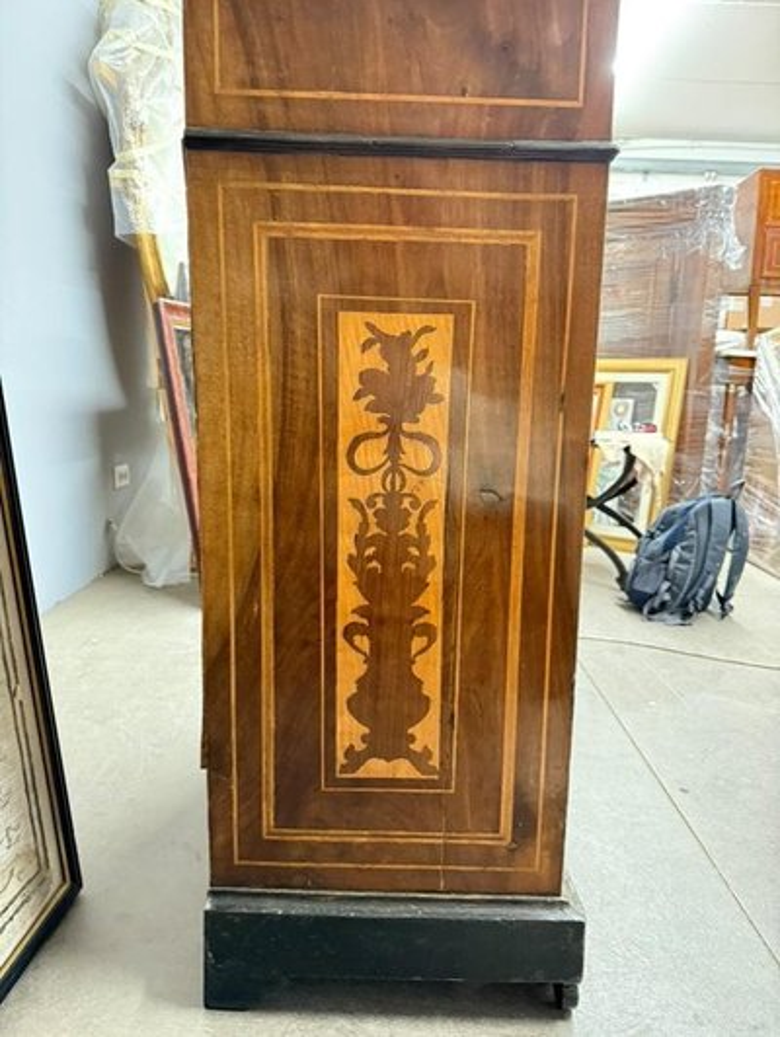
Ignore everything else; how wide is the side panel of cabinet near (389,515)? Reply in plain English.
Edge to edge, the side panel of cabinet near (389,515) spans 54 cm.
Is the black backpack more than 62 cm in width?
Nope.
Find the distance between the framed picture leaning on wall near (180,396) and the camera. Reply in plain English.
In camera coordinates, the framed picture leaning on wall near (180,396) has a depth of 323 cm.
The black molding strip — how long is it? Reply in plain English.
The overall length of the black molding strip works out to 59 cm.
